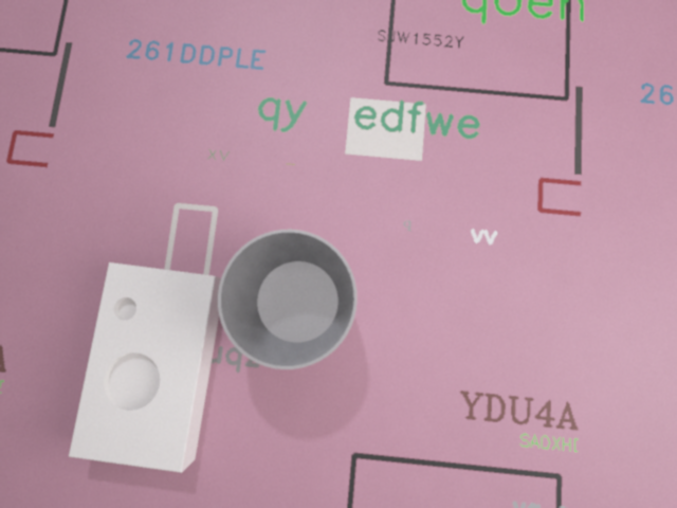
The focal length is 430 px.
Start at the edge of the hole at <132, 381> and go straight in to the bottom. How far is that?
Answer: around 0.5cm
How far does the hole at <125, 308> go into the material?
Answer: around 0.6cm
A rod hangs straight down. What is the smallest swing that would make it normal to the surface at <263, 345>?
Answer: around 79°
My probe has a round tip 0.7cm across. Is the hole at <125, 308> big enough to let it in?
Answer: yes
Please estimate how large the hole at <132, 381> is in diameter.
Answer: around 3.4cm
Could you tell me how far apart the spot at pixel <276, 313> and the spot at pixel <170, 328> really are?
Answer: around 6.6cm
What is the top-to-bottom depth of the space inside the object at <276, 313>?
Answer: around 5.6cm
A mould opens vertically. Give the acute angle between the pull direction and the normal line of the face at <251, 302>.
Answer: around 71°
